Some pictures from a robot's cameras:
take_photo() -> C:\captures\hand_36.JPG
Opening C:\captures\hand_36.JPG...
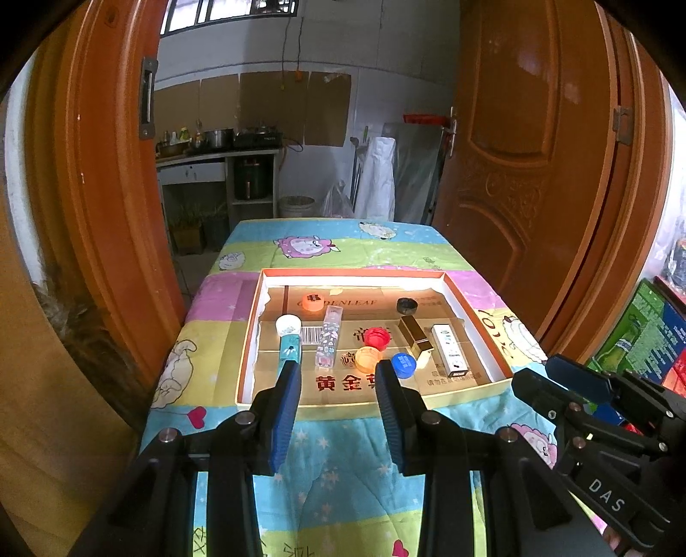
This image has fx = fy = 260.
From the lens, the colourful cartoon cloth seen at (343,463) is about 8.0 in away.
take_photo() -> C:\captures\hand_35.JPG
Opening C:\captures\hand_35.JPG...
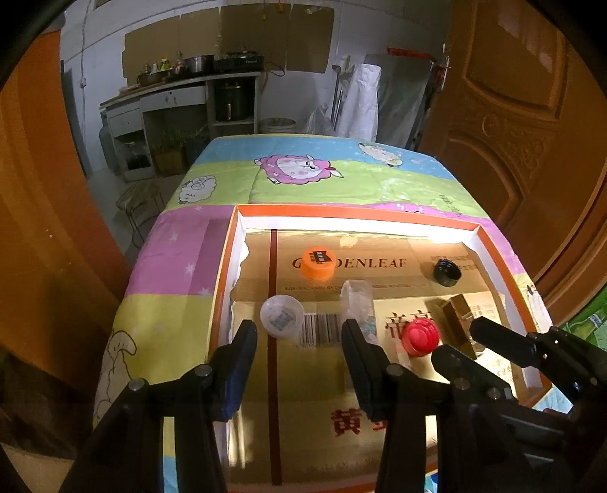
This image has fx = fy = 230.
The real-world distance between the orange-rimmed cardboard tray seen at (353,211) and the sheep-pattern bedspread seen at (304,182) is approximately 4.6 in.
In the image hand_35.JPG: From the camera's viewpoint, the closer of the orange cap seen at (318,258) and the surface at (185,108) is the orange cap seen at (318,258).
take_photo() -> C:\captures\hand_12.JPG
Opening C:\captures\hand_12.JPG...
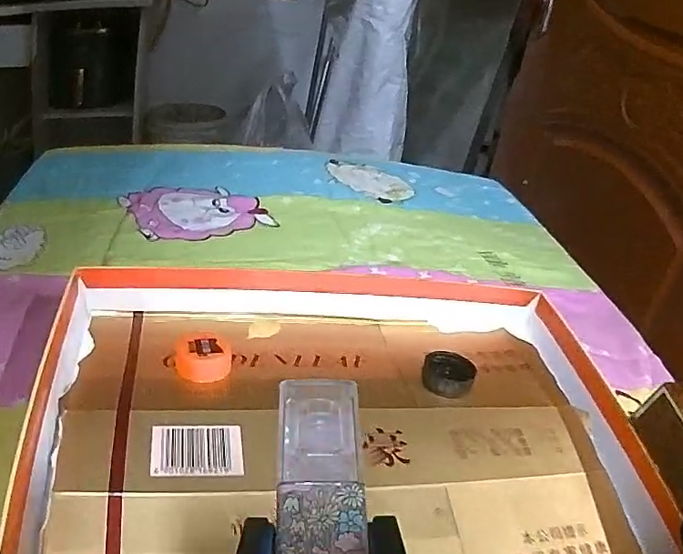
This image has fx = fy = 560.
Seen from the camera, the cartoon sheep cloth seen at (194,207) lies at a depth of 18.2 in.
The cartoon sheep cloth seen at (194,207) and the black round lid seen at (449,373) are 10.5 in apart.
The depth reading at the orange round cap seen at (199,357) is 10.9 in.
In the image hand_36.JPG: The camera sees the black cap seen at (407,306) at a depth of 14.5 in.
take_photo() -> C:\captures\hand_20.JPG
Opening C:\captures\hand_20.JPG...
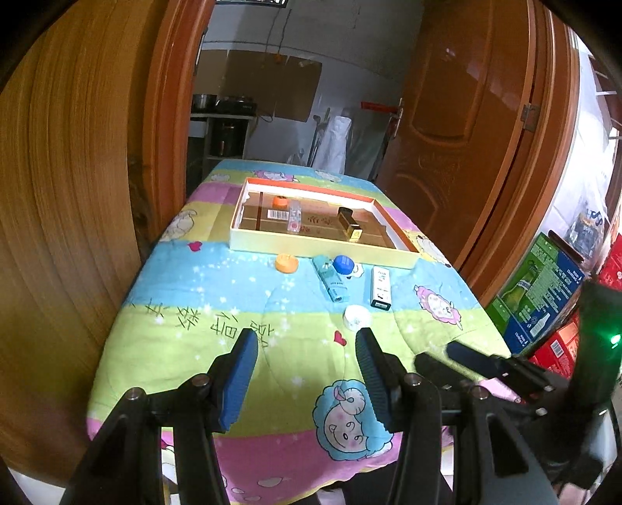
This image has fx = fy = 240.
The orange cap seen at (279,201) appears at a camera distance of 17.8 in.
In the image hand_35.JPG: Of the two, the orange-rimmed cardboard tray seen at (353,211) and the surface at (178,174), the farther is the surface at (178,174).
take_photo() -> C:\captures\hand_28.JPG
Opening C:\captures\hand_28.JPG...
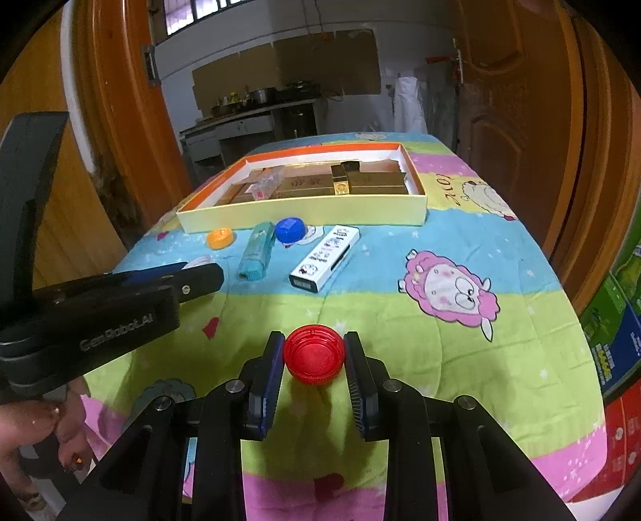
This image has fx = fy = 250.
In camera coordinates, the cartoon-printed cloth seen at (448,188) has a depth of 11.6 in.
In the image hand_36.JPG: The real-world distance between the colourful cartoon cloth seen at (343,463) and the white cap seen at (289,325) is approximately 6.8 in.
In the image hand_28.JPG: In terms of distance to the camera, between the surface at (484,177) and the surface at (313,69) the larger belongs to the surface at (313,69).
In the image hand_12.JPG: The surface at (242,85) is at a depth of 80.4 in.
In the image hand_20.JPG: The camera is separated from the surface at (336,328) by 9.9 in.
